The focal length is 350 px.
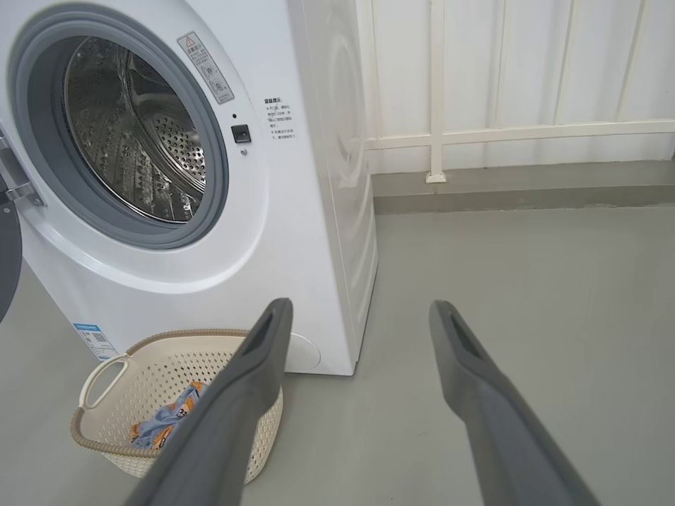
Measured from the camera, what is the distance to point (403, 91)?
1.134m

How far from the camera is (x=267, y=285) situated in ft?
1.793

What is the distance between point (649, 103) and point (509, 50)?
0.447 m

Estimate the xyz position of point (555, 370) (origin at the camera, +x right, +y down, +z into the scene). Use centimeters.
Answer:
(37.2, 20.2, 58.6)

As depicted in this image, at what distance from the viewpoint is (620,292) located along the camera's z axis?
2.337ft

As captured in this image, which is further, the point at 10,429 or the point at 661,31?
the point at 661,31

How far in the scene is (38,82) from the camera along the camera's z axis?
0.461 metres

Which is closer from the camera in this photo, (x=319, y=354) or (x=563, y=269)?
(x=319, y=354)

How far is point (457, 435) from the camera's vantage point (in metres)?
0.519

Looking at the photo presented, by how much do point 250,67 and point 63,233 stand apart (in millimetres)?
451

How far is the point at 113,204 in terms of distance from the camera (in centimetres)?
58.2

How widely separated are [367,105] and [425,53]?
23.9 centimetres

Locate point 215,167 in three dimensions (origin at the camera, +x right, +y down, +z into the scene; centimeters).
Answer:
(-16.2, -11.2, 46.9)

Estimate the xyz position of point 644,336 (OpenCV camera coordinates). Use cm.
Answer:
(55.8, 15.2, 61.0)

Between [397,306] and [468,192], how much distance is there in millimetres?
534

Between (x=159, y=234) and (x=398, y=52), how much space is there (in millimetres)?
919

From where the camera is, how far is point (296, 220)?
0.471m

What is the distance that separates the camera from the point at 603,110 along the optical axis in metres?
1.010

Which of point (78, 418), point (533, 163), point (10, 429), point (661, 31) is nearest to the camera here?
point (78, 418)

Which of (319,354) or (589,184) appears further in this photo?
(589,184)

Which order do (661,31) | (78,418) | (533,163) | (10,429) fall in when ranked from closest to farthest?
(78,418) < (10,429) < (661,31) < (533,163)

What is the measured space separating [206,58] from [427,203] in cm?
89.2

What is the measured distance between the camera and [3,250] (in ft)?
1.707
